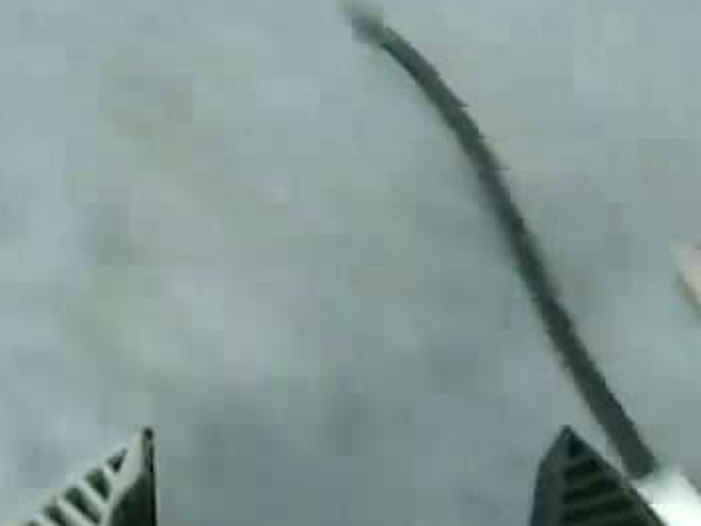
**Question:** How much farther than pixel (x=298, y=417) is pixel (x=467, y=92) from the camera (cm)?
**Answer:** approx. 3 cm

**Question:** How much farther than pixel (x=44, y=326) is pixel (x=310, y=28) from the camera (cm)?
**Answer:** approx. 4 cm

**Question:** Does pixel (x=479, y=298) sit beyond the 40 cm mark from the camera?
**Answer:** no

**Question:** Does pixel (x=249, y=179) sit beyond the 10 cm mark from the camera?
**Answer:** yes

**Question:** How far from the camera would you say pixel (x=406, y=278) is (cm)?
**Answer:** approx. 19 cm

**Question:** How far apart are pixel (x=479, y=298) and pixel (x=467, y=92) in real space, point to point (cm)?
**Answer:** approx. 5 cm

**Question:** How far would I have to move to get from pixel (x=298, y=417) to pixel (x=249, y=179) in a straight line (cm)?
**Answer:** approx. 6 cm

